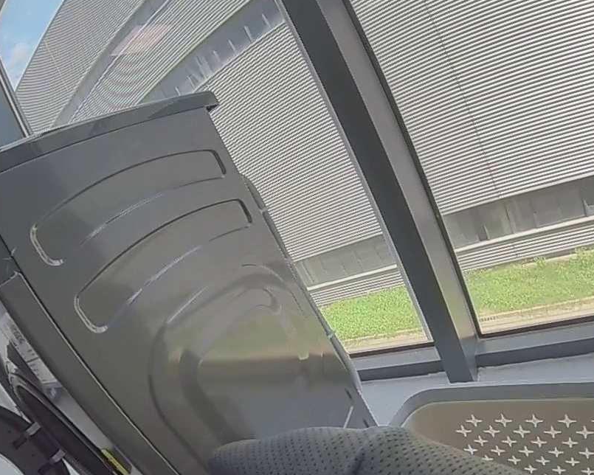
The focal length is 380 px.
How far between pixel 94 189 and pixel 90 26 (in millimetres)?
1131

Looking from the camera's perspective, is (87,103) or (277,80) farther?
(87,103)

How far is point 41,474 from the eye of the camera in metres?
0.625

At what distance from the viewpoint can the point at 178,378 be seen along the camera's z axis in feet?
1.403

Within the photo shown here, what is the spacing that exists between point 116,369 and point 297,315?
12.20 inches

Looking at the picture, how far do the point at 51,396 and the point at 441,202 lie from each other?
852 mm

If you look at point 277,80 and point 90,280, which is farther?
point 277,80

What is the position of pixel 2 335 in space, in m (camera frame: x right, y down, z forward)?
(-0.342, 0.095, 0.378)

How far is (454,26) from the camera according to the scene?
723 millimetres

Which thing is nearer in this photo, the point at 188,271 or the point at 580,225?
the point at 188,271

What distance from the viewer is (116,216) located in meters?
0.438

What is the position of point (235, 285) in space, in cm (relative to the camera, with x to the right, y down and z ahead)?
(-8.7, 6.5, 54.1)

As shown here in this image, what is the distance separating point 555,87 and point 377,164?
407 mm

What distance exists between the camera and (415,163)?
865 mm

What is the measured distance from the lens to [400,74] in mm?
820

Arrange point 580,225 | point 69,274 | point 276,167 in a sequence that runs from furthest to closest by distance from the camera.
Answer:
point 276,167 > point 580,225 > point 69,274

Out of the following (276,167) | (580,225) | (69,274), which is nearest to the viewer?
(69,274)

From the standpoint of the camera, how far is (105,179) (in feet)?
1.440

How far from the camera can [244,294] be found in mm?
547

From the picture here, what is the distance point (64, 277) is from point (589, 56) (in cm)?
93.1

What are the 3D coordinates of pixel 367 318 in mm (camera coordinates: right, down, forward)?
(210, 241, 1125)

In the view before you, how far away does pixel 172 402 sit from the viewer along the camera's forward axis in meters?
0.411

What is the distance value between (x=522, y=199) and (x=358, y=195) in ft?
1.270
